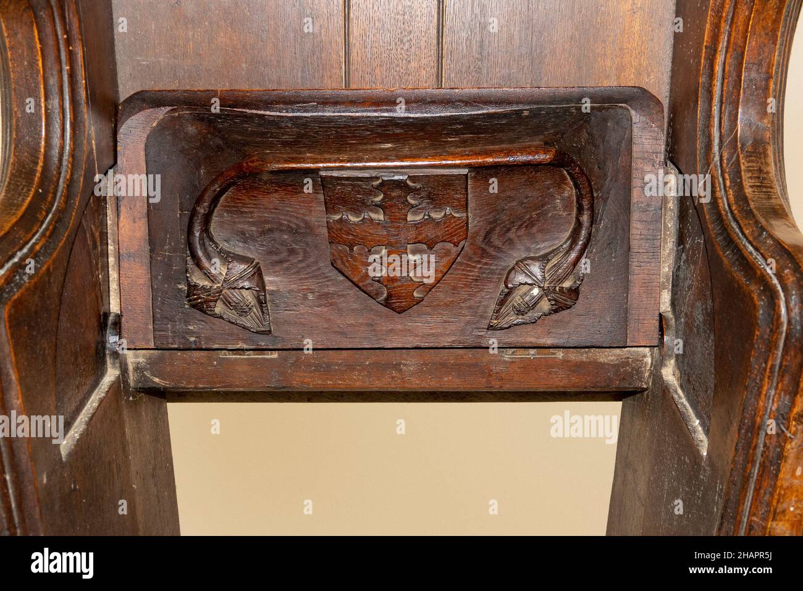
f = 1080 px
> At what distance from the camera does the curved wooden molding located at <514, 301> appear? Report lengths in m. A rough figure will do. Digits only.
1.2
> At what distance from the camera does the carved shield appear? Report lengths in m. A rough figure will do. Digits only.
1.2
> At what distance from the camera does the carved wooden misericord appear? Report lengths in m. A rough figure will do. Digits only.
1.2
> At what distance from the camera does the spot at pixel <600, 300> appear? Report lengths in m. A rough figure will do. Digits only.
1.2
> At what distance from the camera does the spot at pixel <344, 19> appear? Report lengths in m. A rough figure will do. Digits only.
1.2
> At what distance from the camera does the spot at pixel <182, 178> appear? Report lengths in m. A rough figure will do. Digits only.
1.2
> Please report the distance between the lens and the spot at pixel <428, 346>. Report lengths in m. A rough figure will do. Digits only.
1.2
